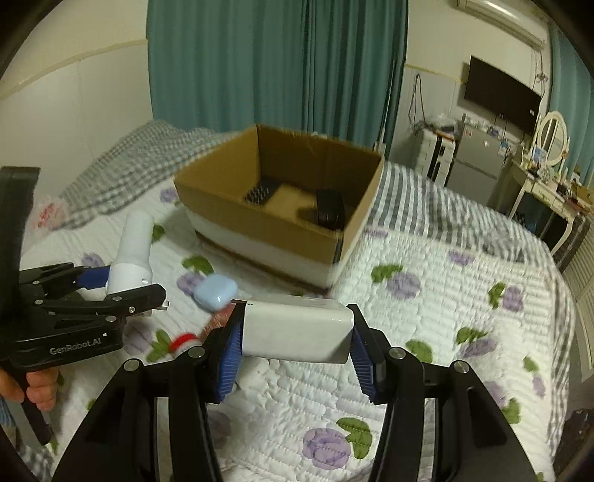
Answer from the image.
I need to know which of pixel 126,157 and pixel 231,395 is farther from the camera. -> Pixel 126,157.
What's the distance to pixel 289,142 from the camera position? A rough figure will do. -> 346 mm.
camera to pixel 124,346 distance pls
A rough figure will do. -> 195 mm.
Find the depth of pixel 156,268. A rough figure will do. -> 281 mm.
